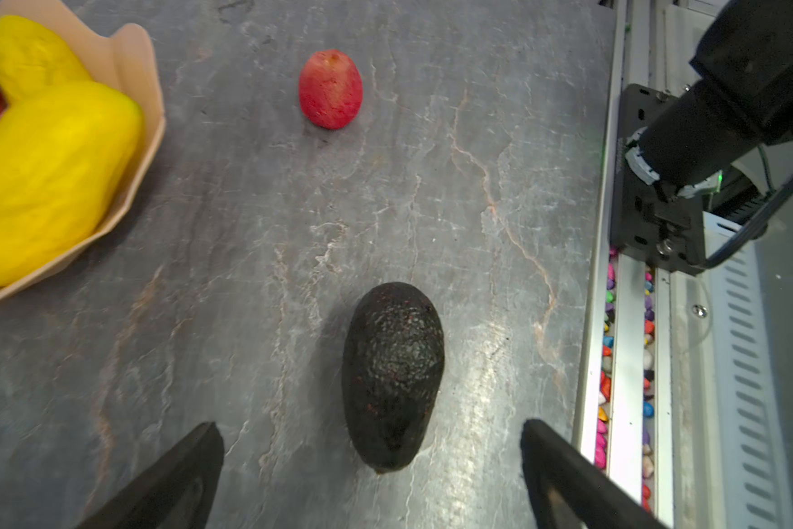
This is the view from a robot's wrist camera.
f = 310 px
Q1. In a left-right flipped copy of this image, is the fat yellow fruit @ (25, 200) to the left or right of the gripper?
A1. right

Q2. Scanning the photo from its right edge to its left, does the centre come after or before the fruit bowl @ (119, 61)?
A2. before

